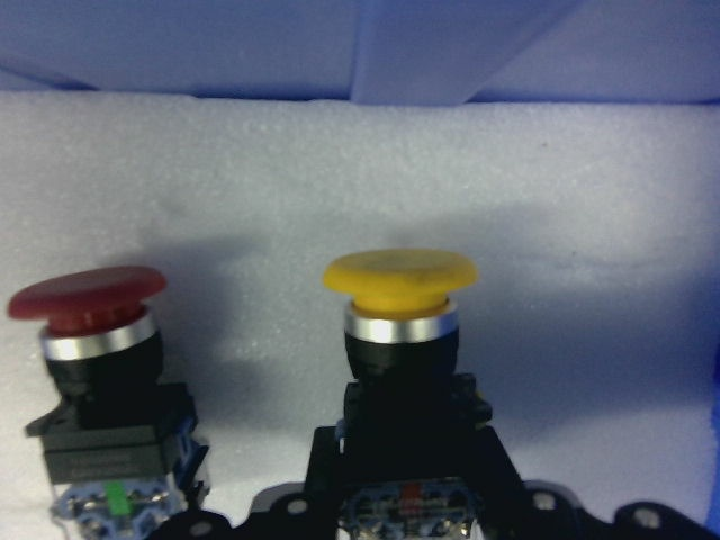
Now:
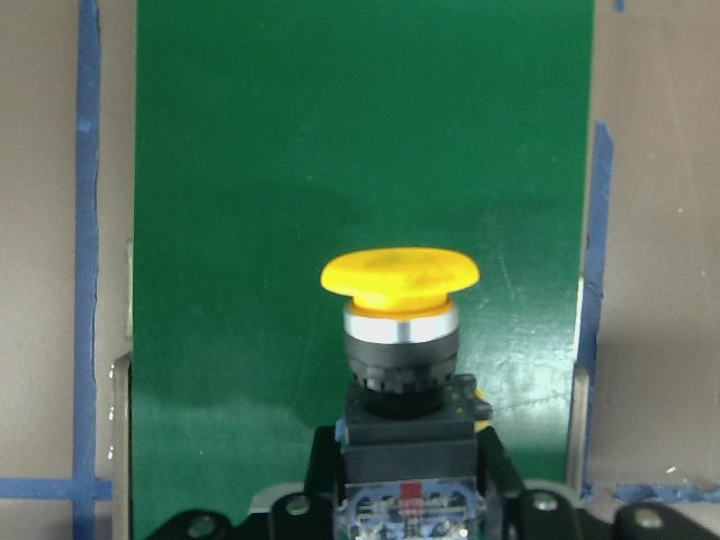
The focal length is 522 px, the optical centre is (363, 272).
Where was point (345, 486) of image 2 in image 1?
moved
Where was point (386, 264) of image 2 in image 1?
moved
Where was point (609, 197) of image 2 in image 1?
out of view
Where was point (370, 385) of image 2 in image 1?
moved
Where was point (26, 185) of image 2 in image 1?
out of view
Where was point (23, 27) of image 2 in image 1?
out of view
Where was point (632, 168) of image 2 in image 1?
out of view
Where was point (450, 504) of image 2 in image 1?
moved
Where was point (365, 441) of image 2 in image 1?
moved
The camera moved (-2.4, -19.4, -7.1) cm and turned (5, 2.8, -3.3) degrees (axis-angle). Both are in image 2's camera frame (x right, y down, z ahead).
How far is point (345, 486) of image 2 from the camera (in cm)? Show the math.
Match in image 1: it moved, so can't triangulate
Estimated depth ≈ 12.8 cm
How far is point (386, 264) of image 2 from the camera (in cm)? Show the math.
Match in image 1: it moved, so can't triangulate
Estimated depth ≈ 12.9 cm
